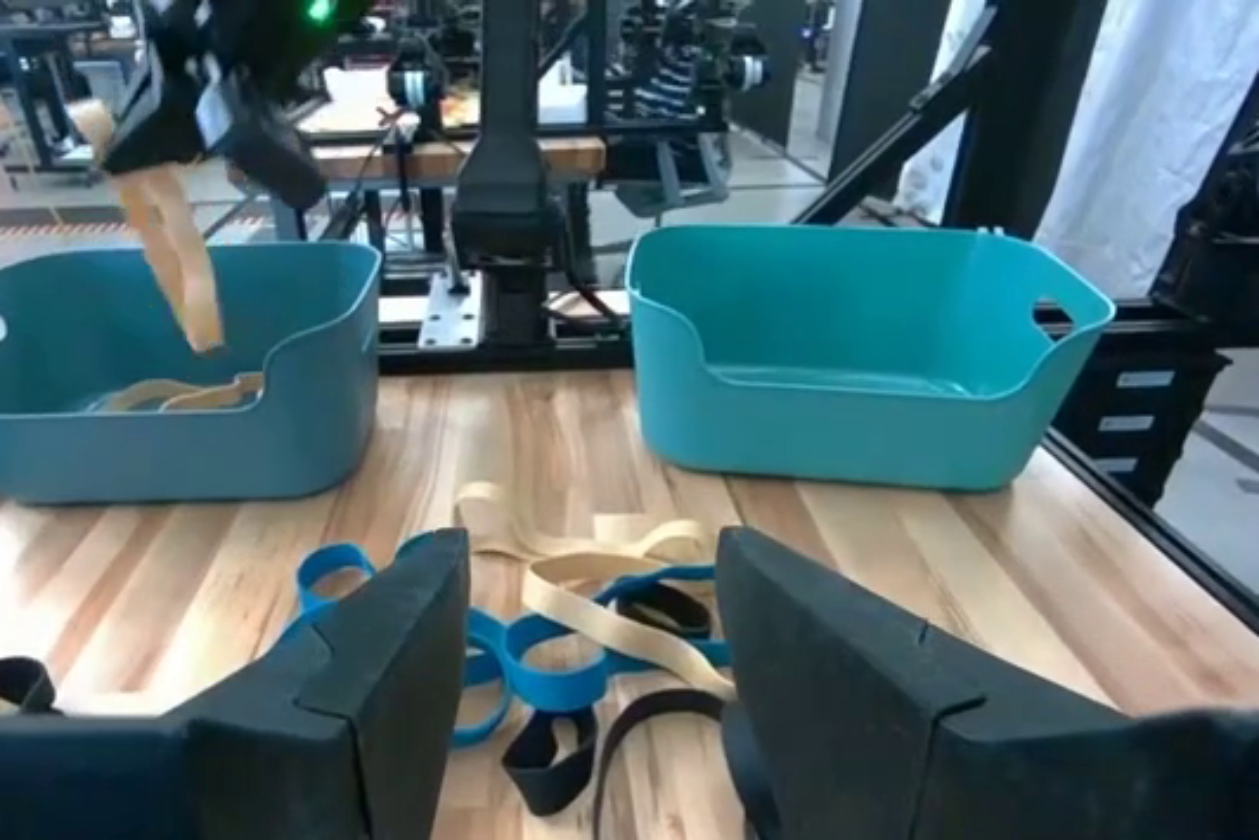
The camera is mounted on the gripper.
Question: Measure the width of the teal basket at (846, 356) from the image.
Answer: 24.9cm

